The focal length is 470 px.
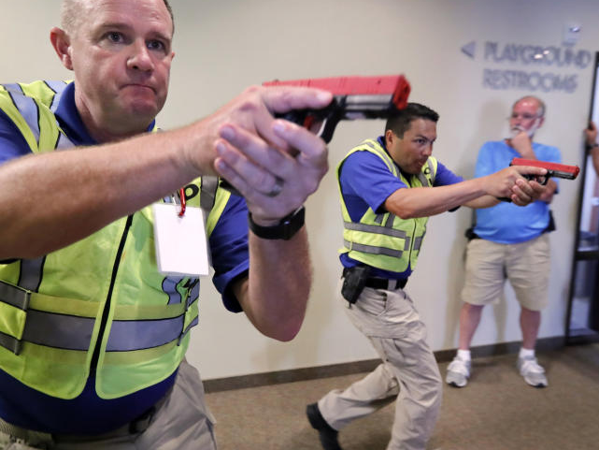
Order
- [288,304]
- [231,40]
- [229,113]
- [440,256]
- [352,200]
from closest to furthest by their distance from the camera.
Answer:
[229,113] → [288,304] → [352,200] → [231,40] → [440,256]

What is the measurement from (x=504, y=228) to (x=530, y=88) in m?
1.03

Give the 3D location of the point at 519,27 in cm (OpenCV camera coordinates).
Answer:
(151, -135, 311)

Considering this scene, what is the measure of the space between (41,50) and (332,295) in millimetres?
2078

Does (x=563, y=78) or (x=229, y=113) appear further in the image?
(x=563, y=78)

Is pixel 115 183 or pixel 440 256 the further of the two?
pixel 440 256

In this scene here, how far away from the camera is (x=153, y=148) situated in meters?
0.59

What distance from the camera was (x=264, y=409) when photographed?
273 centimetres

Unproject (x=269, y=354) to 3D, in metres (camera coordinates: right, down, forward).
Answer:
(-0.18, 0.83, 2.99)

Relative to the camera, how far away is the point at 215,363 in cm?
292

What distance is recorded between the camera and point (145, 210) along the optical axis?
996 mm

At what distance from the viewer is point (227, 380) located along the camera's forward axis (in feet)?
9.67

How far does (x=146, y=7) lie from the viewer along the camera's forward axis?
99 centimetres

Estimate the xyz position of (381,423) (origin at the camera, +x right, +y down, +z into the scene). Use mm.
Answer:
(467, 1116, 2565)

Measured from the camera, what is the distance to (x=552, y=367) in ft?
10.5

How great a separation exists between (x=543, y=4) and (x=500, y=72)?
22.6 inches

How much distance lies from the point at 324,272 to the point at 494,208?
120 centimetres

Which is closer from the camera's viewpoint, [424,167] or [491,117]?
[424,167]

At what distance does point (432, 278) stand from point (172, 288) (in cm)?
248

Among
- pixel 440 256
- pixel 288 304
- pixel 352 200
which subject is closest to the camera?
pixel 288 304

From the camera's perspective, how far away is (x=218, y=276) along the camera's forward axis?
1.11m

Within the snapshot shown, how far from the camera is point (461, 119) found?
3.09 metres

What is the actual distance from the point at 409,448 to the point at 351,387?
384mm
